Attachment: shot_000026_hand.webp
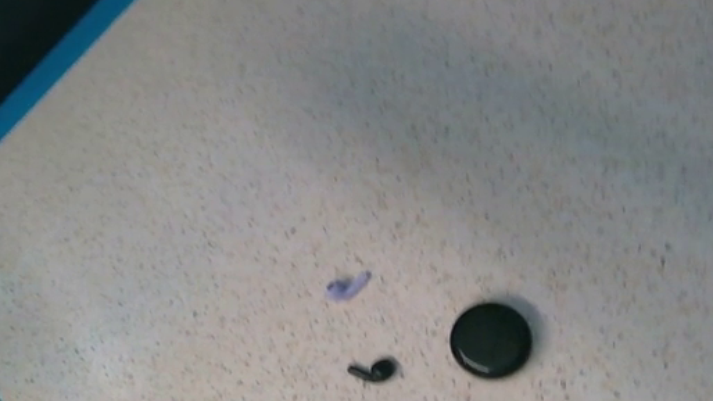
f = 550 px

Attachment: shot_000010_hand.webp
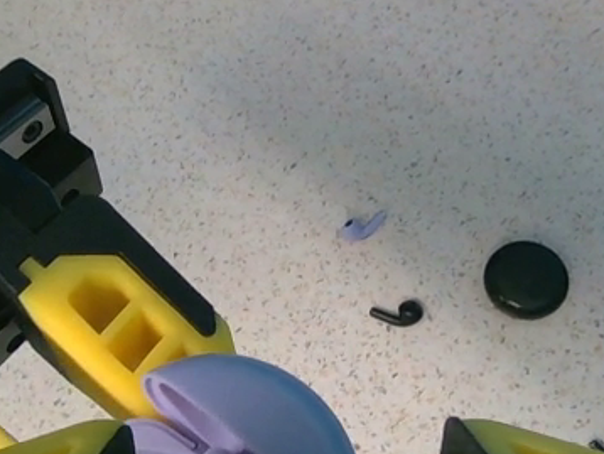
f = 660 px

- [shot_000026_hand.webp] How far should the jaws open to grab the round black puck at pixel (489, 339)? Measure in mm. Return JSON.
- {"estimate_mm": 47}
